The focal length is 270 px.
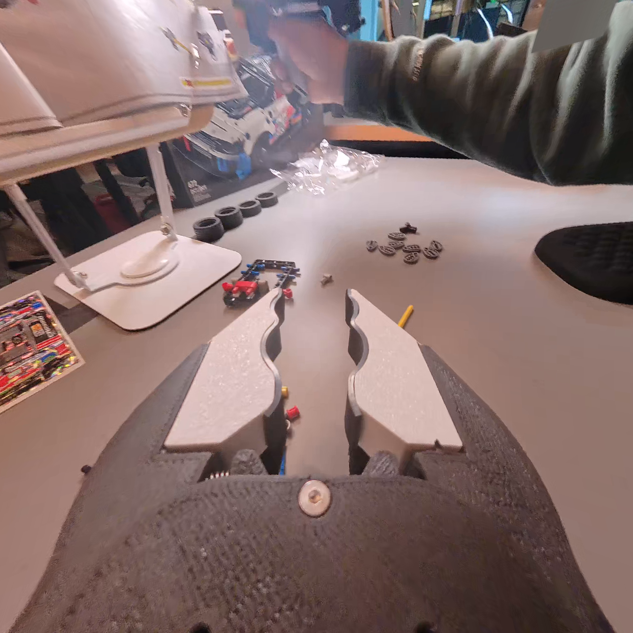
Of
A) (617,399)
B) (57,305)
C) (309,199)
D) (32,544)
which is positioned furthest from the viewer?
(309,199)

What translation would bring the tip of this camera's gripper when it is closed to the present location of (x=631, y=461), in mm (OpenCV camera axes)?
(186, 100, 4)

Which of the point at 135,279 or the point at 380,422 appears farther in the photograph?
the point at 135,279

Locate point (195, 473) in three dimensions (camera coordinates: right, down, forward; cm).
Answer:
(-2.6, 3.4, 5.7)

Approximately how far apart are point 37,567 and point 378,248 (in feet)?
1.266

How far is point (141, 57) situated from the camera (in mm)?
257

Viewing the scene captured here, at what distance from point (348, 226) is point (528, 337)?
0.275 meters

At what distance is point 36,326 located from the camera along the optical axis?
0.980ft

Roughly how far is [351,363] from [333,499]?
0.178 meters

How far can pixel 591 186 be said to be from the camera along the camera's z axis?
43.1cm

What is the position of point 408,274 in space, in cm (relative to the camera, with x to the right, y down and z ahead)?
(10.7, -4.8, 30.8)

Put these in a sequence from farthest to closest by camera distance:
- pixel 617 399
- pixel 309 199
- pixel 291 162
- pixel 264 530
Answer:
pixel 291 162 → pixel 309 199 → pixel 617 399 → pixel 264 530

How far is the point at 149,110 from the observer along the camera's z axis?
0.867 feet

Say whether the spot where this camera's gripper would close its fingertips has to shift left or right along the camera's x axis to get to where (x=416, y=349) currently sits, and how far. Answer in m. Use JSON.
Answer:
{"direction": "right", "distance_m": 0.035}

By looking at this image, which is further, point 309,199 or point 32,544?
point 309,199

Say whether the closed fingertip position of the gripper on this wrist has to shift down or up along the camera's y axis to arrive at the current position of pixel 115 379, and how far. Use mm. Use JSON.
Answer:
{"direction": "down", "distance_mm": 71}

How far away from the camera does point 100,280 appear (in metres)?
0.342

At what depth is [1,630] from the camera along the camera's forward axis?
0.129 m

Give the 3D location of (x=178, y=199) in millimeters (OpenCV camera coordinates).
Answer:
(-272, -232, 525)

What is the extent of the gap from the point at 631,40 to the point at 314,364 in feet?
1.126

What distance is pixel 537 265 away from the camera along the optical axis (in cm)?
29.9

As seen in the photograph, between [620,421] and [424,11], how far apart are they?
728.5 centimetres

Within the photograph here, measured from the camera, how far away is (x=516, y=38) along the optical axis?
25.2 centimetres

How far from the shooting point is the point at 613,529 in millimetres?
136

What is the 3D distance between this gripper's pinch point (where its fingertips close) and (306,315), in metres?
0.124

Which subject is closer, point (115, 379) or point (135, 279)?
point (115, 379)

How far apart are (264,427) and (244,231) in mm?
410
